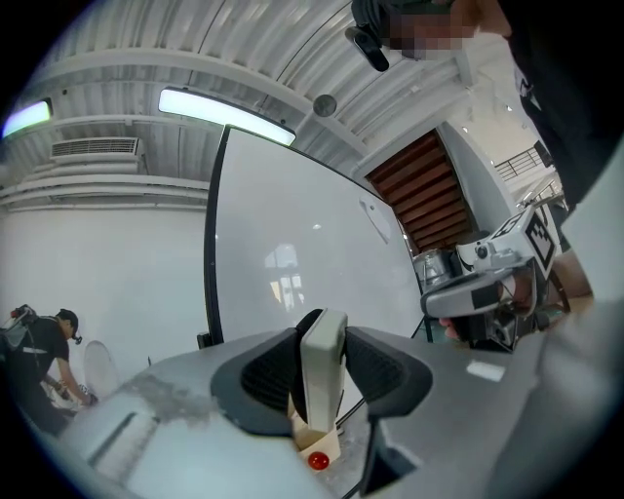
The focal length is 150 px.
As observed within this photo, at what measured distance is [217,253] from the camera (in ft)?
0.773

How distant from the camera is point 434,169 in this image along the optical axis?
1677 millimetres

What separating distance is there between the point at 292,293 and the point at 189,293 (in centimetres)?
164.8

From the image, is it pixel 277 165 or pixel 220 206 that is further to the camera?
pixel 277 165

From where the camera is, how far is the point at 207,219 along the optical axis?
23.7cm

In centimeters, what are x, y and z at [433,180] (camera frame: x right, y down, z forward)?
(182.7, -111.2, 179.4)

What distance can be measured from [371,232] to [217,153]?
0.651 m

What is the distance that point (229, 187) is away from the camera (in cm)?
28.7

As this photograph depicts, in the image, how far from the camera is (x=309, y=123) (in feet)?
4.092

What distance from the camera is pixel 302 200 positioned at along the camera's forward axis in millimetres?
432

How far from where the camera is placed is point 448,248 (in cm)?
237.7

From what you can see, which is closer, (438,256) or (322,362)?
(322,362)

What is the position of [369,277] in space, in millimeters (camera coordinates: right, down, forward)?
(198, 95, 525)

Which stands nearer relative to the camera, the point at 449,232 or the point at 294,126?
the point at 294,126

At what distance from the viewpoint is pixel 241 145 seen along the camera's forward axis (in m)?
0.342

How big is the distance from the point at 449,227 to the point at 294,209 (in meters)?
3.267

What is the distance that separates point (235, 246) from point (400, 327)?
0.708 m
